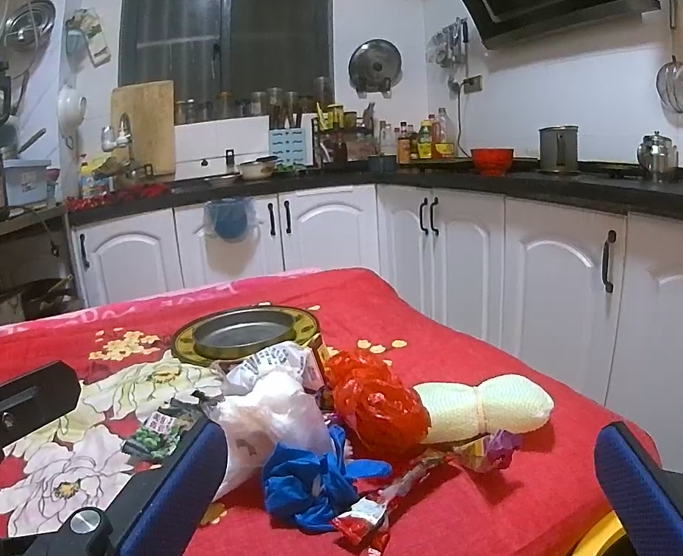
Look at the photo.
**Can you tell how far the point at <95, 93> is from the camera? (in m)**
about 1.880 m

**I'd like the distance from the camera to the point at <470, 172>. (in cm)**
about 135.8 cm

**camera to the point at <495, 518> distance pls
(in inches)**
about 10.1 in

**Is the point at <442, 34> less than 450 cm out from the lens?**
yes

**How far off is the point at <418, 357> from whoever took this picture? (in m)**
about 0.491 m

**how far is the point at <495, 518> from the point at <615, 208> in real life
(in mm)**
about 729 mm

